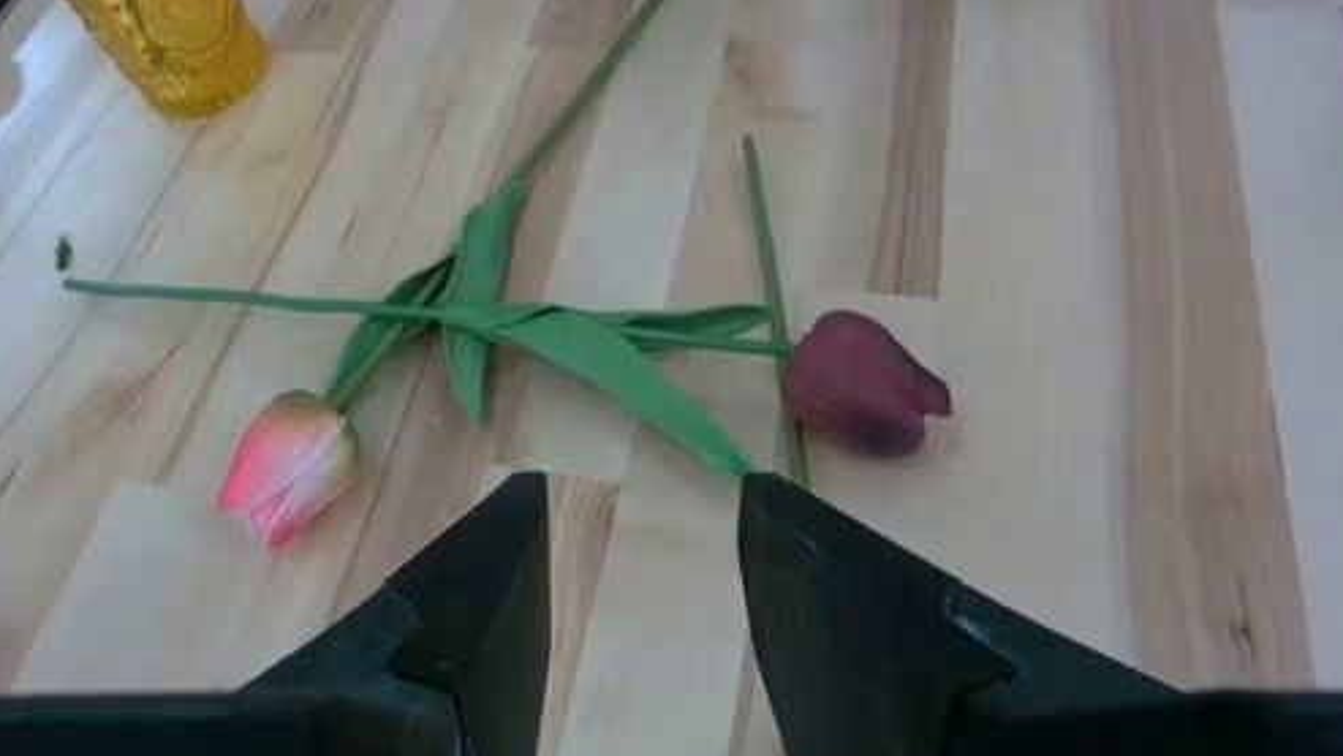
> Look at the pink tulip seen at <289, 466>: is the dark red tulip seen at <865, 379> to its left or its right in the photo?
right
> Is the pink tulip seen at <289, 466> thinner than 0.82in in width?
No.
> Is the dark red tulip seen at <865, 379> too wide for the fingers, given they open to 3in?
No.
